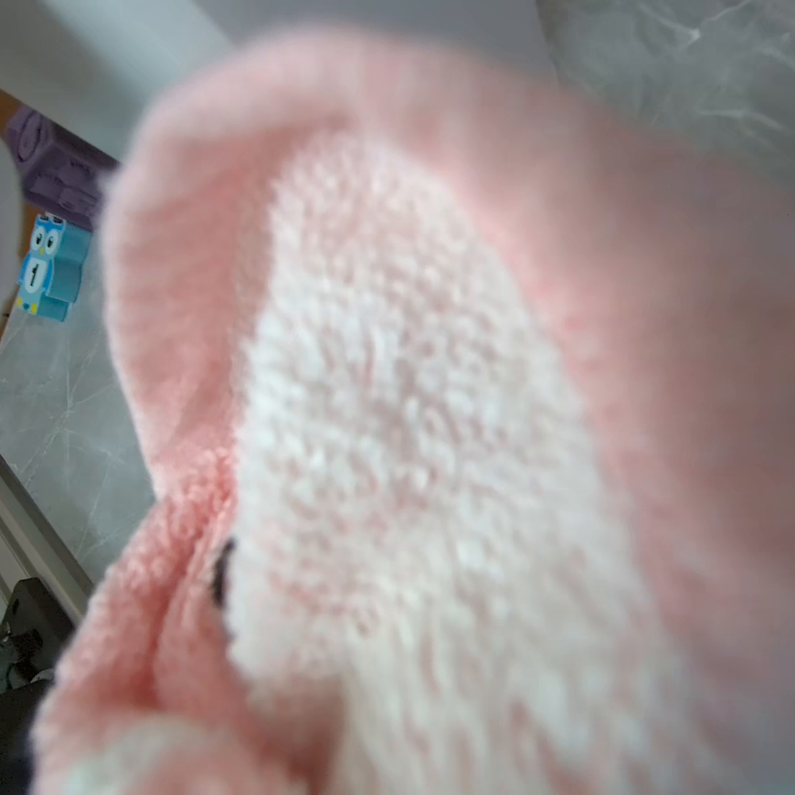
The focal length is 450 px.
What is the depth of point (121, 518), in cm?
27.8
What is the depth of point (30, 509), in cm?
33.5
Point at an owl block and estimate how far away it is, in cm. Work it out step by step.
Pixel: (55, 258)
Edges: (40, 315), (66, 222)
Span in pixels = sqrt((66 - 40)**2 + (315 - 222)**2) = 97 px
Actual span ~ 6.7 cm
Depth = focal length * actual span / span in pixels = 450 * 6.7 / 97 = 31.1 cm
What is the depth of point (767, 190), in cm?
14.2
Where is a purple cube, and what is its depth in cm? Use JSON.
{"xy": [59, 161], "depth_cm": 28.3}
